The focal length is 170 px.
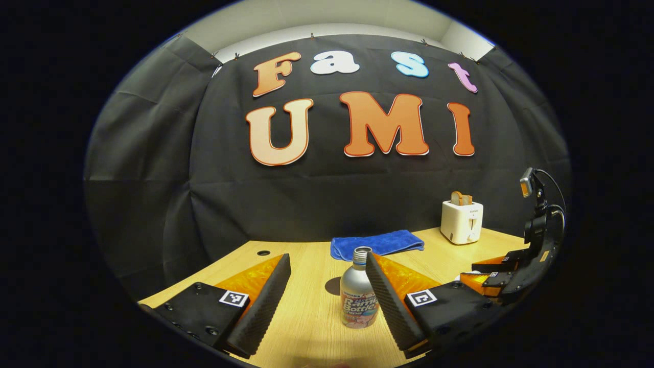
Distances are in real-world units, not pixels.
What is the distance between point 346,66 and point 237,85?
20.60 inches

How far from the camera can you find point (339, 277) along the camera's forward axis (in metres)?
0.382

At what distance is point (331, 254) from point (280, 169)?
1.302 ft

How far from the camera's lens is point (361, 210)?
0.615 m

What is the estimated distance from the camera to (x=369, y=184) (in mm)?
596

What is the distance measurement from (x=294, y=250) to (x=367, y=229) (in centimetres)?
30.7

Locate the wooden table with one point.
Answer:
(311, 327)

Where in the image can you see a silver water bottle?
[359,289]

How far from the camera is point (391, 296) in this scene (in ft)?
0.227

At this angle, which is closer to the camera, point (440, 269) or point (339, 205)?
point (440, 269)

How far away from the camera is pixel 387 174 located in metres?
0.588

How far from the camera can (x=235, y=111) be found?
0.572 m

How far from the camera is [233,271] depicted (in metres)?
0.382

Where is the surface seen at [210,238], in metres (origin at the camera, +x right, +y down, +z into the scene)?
(-0.541, 0.270, 0.587)

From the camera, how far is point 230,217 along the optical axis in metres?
0.618

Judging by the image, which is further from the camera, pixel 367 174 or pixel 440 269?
pixel 367 174

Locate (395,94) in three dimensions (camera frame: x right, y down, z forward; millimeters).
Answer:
(293, -443, 539)

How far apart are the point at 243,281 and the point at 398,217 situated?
64.6 cm
